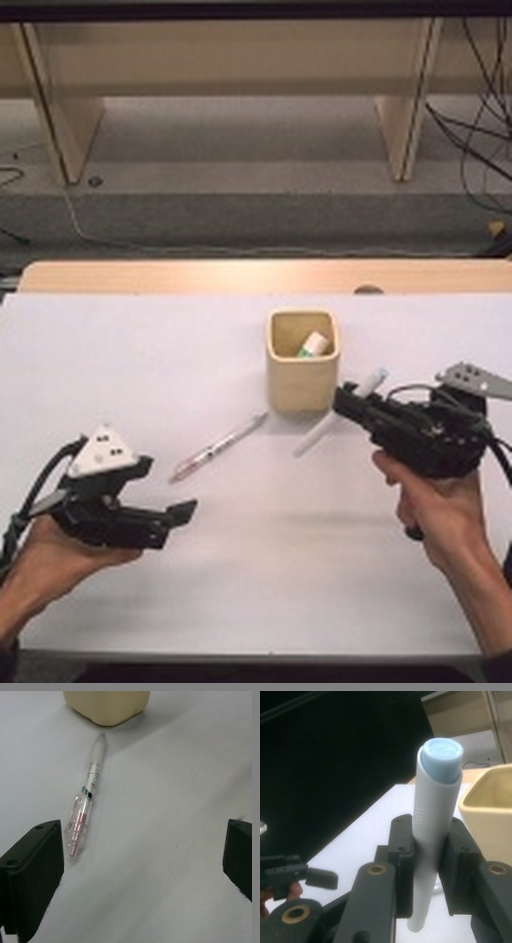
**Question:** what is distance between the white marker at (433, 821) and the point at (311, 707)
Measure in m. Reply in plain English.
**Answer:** The Euclidean distance from the white marker at (433, 821) to the point at (311, 707) measures 1.35 meters.

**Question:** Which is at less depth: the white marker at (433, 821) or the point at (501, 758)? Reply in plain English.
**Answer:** In this photo, of the white marker at (433, 821) and the point at (501, 758), the one closer to the camera is the white marker at (433, 821).

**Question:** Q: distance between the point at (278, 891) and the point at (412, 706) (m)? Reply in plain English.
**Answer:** As the crow flies, the point at (278, 891) to the point at (412, 706) is 1.32 meters.

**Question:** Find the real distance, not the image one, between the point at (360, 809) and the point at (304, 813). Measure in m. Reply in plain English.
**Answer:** A string stretched from the point at (360, 809) to the point at (304, 813) would measure 0.33 meters.

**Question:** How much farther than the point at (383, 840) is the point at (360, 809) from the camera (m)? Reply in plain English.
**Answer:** With the point at (383, 840) set to zero depth, the point at (360, 809) sits at 0.97 meters.

